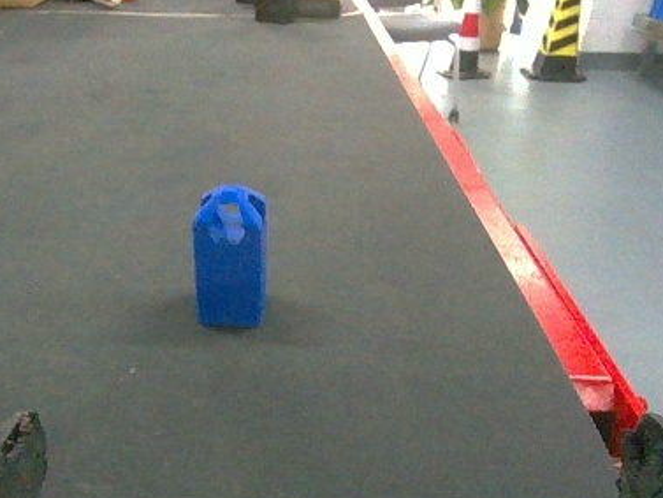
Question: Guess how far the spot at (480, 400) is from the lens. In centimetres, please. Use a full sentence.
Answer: The spot at (480, 400) lies at roughly 44.2cm from the camera.

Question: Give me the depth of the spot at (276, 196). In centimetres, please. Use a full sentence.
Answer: The spot at (276, 196) is at a depth of 70.4cm.

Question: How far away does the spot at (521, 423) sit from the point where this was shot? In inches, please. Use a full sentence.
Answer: The z-distance from the camera to the spot at (521, 423) is 16.8in.

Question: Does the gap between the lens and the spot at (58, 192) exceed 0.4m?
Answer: yes

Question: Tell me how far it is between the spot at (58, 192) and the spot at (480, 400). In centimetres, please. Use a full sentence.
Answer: The distance separating the spot at (58, 192) and the spot at (480, 400) is roughly 46.6cm.

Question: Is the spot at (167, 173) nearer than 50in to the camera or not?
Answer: yes

